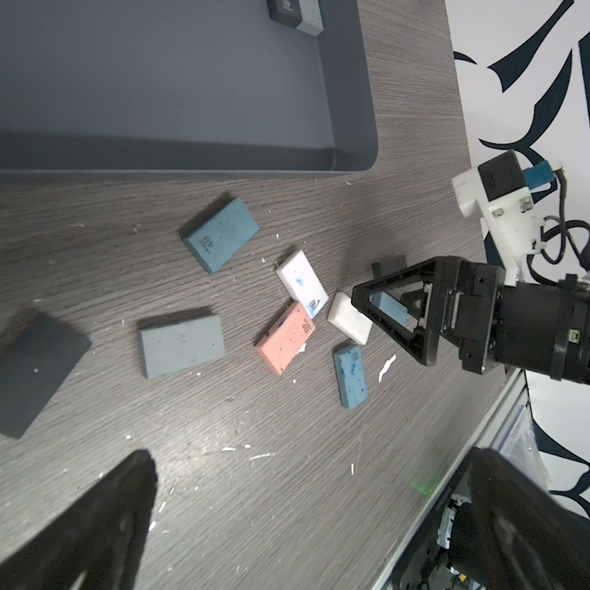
(1) how much to nudge the hand left or right for the blue eraser at (220, 240)
Answer in centimeters.
Solution: About 5.4 cm to the left, I think.
(2) How close are the fingertips to the white eraser at (301, 283), distance-wise in centimeters?
Solution: It's 16.3 cm.
(3) lateral delta fingertips to the pink eraser at (286, 337)
Answer in centimeters.
Solution: 1.4 cm to the left.
